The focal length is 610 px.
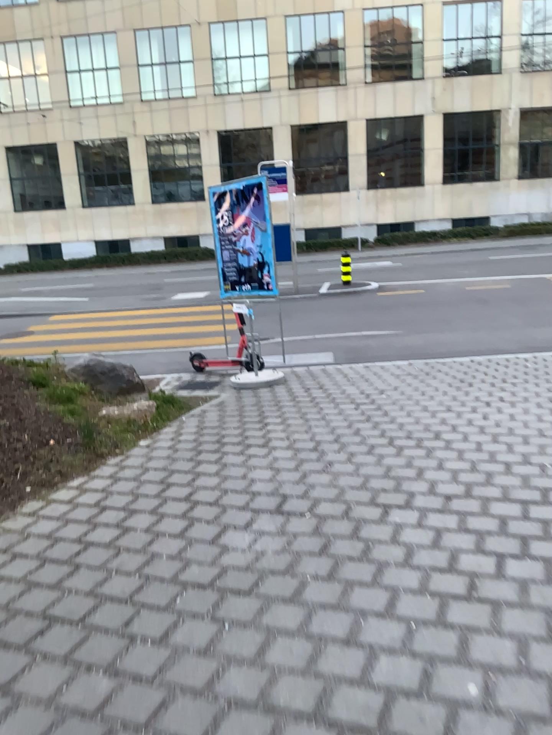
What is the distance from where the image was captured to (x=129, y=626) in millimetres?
2473

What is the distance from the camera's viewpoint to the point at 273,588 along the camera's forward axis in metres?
2.67

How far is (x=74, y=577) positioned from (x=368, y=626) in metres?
1.40

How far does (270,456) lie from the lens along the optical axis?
437 cm

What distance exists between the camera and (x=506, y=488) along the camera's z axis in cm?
351

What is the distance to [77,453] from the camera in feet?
14.6

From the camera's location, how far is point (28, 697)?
2.10m

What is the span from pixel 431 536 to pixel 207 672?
134 centimetres

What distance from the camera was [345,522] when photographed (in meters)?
3.26

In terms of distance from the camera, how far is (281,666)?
218 centimetres

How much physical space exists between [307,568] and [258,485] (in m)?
1.09

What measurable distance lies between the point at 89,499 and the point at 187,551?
3.26 ft

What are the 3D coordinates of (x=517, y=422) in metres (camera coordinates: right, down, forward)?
(1.85, 0.48, 4.67)

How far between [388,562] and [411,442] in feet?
5.61

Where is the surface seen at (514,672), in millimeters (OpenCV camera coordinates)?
(808, 1054, 2064)

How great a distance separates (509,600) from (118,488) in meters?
2.43

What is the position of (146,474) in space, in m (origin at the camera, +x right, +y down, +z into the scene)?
(-0.87, 0.78, 4.16)

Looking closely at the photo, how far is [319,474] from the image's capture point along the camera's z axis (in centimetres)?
398
